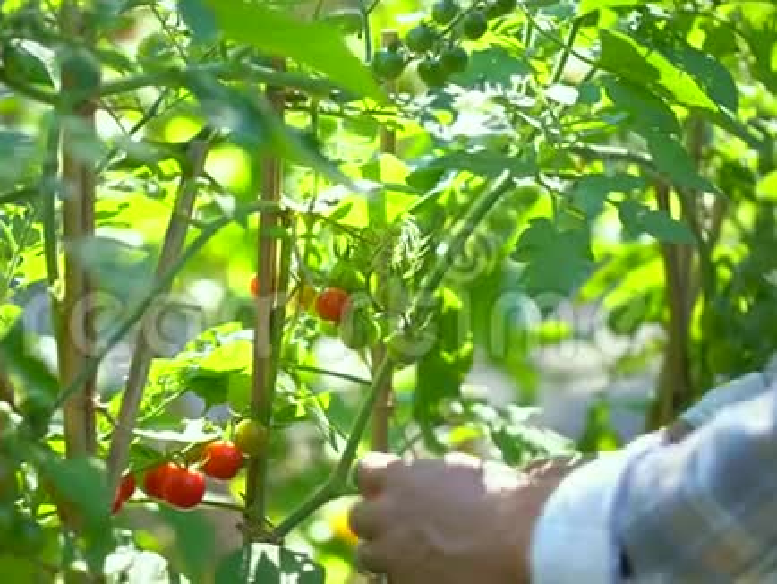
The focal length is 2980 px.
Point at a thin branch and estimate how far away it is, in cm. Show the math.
Pixel: (144, 334)
Endpoints: (111, 484), (204, 137)
Apparent size = sqrt((204 - 111)^2 + (484 - 137)^2) = 359 px
True size ≈ 20.4 cm
Distance = focal length * true size / apparent size = 2980 * 20.4 / 359 = 169.3 cm
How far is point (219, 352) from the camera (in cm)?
186.1
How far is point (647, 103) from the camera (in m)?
1.857
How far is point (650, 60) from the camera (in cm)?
185.4
